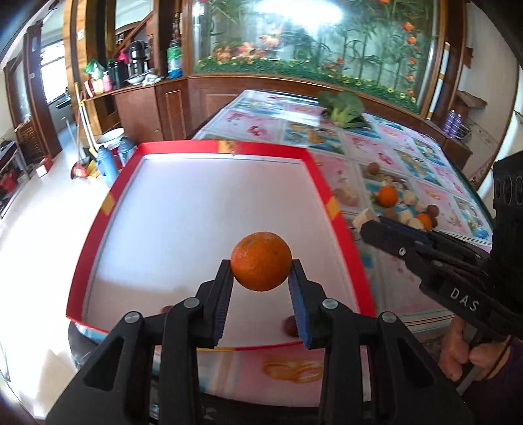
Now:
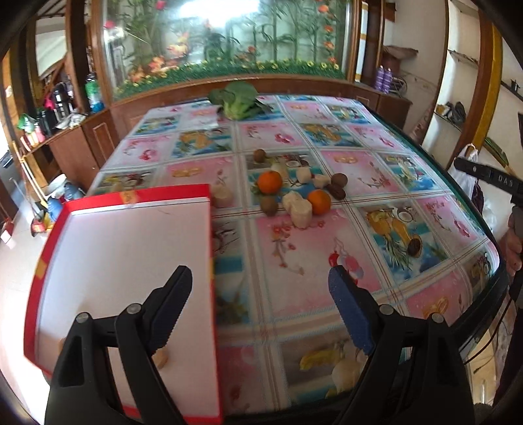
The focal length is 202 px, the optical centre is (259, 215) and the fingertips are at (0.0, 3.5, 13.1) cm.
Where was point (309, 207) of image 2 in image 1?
[421, 226]
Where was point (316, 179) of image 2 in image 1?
[418, 205]
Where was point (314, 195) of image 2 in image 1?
[423, 218]
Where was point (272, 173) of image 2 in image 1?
[393, 188]
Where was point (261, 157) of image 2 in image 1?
[375, 171]
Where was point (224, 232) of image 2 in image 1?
[354, 229]
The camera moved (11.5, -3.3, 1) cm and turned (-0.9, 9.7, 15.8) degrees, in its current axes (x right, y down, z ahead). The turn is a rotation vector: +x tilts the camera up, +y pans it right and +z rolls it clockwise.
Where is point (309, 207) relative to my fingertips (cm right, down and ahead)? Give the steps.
Same point in image 1: (421, 226)
Lens distortion: too large to triangulate
Depth ≈ 22.3 cm
Right of the camera ≈ 5.7 cm
Down from the camera ≈ -1.0 cm
From the fingertips = (right, down, depth) - fingertips = (5.7, -1.0, 22.3) - (0.0, 3.5, 13.1) = (5.7, -4.5, 9.2) cm
Would the fingertips close on that exact spot? no
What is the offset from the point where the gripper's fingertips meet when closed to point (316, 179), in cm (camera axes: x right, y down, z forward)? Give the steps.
Same point in image 1: (418, 205)
Lens distortion: too large to triangulate
Depth ≈ 27.8 cm
Right of the camera ≈ 8.2 cm
Down from the camera ≈ -5.1 cm
From the fingertips = (right, down, depth) - fingertips = (8.2, -5.1, 27.8) - (0.0, 3.5, 13.1) = (8.2, -8.6, 14.7) cm
Would the fingertips close on that exact spot? no
